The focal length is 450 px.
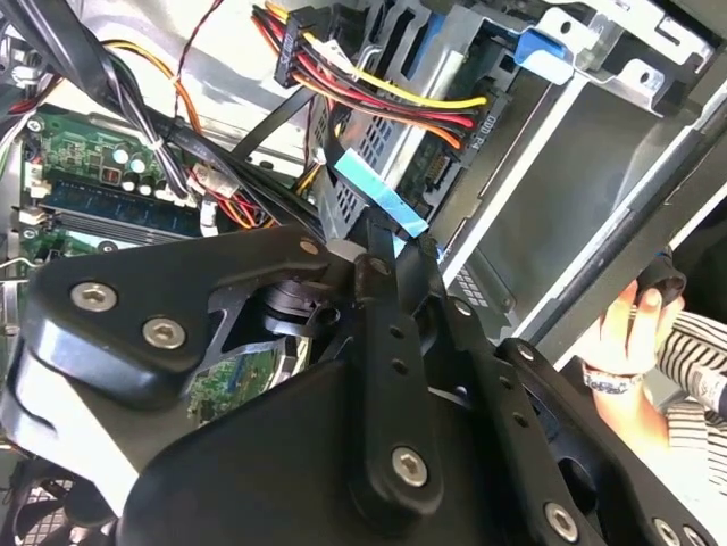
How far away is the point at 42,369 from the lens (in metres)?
0.066

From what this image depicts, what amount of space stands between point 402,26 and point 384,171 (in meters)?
0.074

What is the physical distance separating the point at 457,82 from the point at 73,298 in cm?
12.5

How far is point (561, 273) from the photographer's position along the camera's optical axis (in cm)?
17.8

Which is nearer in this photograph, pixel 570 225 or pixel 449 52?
pixel 449 52

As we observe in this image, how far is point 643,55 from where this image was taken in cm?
13.5

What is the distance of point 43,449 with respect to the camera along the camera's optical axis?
73 mm

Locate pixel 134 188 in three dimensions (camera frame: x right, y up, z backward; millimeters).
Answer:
(-135, 49, -266)

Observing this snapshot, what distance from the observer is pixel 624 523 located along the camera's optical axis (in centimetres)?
7.7

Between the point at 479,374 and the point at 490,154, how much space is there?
0.090 meters

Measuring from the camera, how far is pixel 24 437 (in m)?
0.074

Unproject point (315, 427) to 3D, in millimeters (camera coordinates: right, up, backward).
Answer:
(-7, -24, -70)

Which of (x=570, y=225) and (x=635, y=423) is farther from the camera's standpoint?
(x=635, y=423)

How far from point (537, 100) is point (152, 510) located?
5.87 inches

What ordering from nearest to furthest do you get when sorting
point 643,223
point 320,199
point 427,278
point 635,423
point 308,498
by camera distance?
point 308,498
point 427,278
point 643,223
point 320,199
point 635,423

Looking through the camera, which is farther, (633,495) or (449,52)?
(449,52)

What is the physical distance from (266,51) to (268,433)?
245 mm

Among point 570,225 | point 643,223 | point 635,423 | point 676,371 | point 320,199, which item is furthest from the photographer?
point 676,371

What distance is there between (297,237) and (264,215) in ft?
0.500

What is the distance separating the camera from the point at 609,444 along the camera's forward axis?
0.091m

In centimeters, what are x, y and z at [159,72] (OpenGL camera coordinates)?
(-11.1, 10.9, -24.5)

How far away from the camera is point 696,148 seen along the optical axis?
0.148m

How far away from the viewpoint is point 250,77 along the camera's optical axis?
26.4 cm
